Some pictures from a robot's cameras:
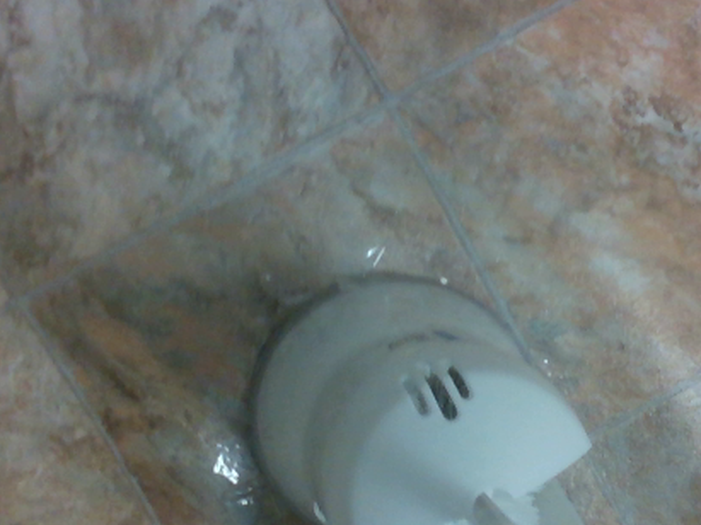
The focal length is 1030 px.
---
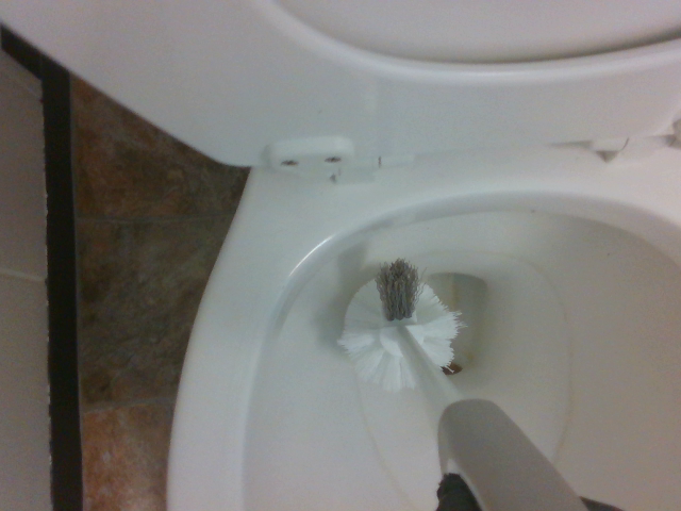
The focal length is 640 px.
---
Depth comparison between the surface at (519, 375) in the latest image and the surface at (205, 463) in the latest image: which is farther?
The more distant is the surface at (519, 375) in the latest image.
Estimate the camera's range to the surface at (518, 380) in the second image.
It's 52.2 cm away.
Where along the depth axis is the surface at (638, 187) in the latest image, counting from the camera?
35.4 cm.
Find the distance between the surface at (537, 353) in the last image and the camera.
Maybe 51.3 cm.
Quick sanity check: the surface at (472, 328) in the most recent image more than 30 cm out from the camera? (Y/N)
Y
